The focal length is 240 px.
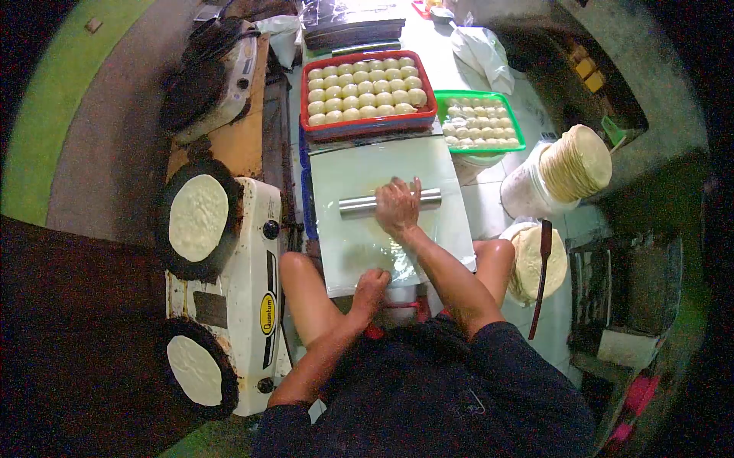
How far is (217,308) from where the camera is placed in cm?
51.7

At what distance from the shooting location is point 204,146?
636 mm

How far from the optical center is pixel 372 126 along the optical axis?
1.839 feet

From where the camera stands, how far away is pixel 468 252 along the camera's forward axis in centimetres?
55.8

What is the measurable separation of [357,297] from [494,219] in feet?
2.97

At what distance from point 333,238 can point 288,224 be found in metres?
0.47

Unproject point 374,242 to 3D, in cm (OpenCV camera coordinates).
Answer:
(3.5, 3.4, 60.0)

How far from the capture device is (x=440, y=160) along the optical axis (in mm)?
624

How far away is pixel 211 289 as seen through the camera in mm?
527

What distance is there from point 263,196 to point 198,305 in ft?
1.20

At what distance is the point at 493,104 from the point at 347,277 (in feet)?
2.75

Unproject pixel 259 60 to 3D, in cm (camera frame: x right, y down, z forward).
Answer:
(-37.9, -63.4, 65.3)

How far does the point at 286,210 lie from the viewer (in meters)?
1.02

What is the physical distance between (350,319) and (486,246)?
40.3cm

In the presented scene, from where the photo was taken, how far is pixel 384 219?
1.767 feet

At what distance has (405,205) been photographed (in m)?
0.52

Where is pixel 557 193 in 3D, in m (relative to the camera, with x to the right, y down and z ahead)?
(0.721, -0.130, 0.630)

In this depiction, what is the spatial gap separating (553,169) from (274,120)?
125.1cm
